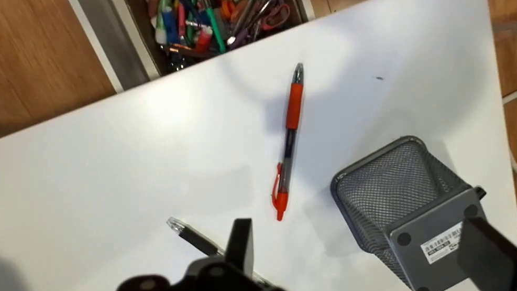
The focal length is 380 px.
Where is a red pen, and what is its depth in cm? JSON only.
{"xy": [289, 141], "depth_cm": 34.3}
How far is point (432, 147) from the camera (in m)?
0.364
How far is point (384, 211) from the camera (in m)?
0.365
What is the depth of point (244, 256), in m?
0.128
